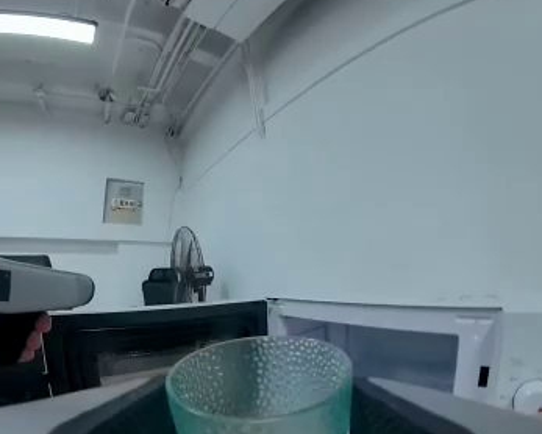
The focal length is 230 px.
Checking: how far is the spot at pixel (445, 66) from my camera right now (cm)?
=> The spot at pixel (445, 66) sits about 77.9 cm away.
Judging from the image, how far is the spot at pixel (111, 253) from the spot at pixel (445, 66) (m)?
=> 3.080 m or so.
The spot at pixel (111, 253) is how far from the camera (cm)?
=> Estimated at 230.7 cm.
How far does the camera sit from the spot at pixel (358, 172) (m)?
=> It's roughly 1.057 m from the lens.
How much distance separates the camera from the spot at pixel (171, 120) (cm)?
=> The depth is 287.1 cm.
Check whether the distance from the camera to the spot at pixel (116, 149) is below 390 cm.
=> Yes
